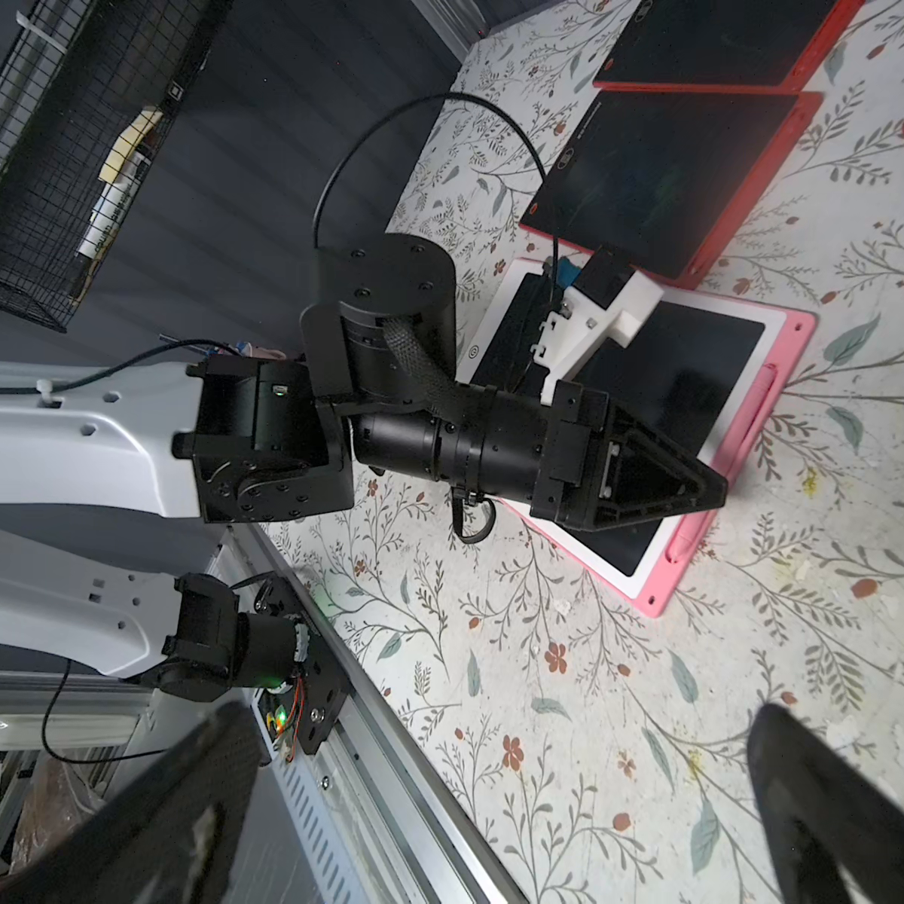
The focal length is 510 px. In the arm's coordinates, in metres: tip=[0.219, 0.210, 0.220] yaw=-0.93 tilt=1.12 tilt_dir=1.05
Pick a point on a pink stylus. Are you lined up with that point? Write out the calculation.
Pink stylus: pixel (757, 400)
Spot straight below the gripper: (788, 742)
Offset right in the picture ≈ 0.025 m (as if seen from straight overhead; perspective puts the point's pixel left of the landing spot)
Offset up in the picture ≈ 0.164 m
Picture right, in the arm's axes = (cos(yaw), sin(yaw)) = (cos(-0.93), sin(-0.93)) = (0.598, -0.802)
Picture up, in the arm's axes = (-sin(yaw), cos(yaw)) = (0.802, 0.598)
Move = offset right × picture right + offset up × picture up = 0.025 × (0.598, -0.802) + 0.164 × (0.802, 0.598) = (0.146, 0.078) m
Goal = tip + move = (0.219, 0.210) + (0.146, 0.078) = (0.365, 0.288) m
Distance to move = √(0.146² + 0.078²) = 0.166 m
Lined up (within 0.02 m)? 0.166 ≥ 0.02, so no
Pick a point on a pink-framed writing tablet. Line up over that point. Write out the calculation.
Pink-framed writing tablet: pixel (702, 352)
Spot straight below the gripper: (788, 742)
Offset right in the picture ≈ 0.001 m
Offset up in the picture ≈ 0.207 m
Picture right, in the arm's axes = (cos(yaw), sin(yaw)) = (cos(-0.93), sin(-0.93)) = (0.598, -0.802)
Picture up, in the arm's axes = (-sin(yaw), cos(yaw)) = (0.802, 0.598)
Move = offset right × picture right + offset up × picture up = 0.001 × (0.598, -0.802) + 0.207 × (0.802, 0.598) = (0.167, 0.123) m
Goal = tip + move = (0.219, 0.210) + (0.167, 0.123) = (0.386, 0.333) m
Distance to move = √(0.167² + 0.123²) = 0.207 m
Lined up already (within 0.02 m)? 0.207 ≥ 0.02, so no
